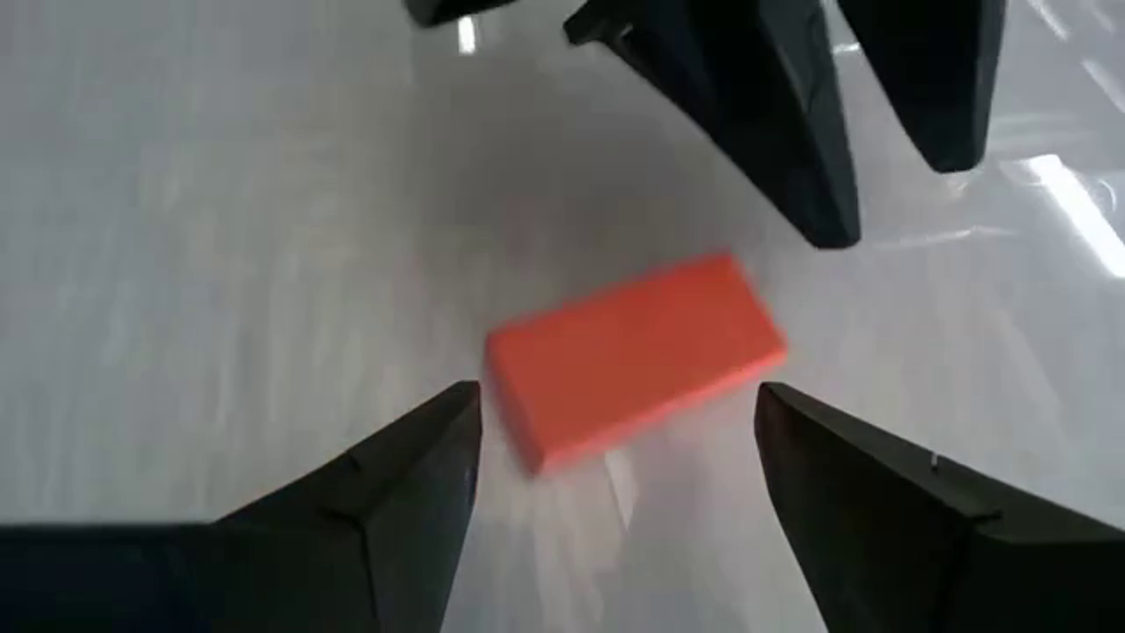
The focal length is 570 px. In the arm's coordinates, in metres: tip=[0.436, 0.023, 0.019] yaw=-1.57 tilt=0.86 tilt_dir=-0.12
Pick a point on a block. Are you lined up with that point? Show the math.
Block: at (635, 359)
Where the gripper would land if lowered straight down: (602, 429)
Offset right in the picture ≈ 0.008 m
Offset up in the picture ≈ 0.016 m
Picture right, in the arm's axes = (cos(yaw), sin(yaw)) = (cos(-1.57), sin(-1.57)) = (0.001, -1.000)
Picture up, in the arm's axes = (-sin(yaw), cos(yaw)) = (1.000, 0.001)
Move = offset right × picture right + offset up × picture up = 0.008 × (0.001, -1.000) + 0.016 × (1.000, 0.001) = (0.016, -0.008) m
Goal = tip + move = (0.436, 0.023) + (0.016, -0.008) = (0.452, 0.015) m
Distance to move = √(0.016² + (-0.008)²) = 0.018 m
Lined up (within 0.02 m)? 0.018 < 0.02, so yes
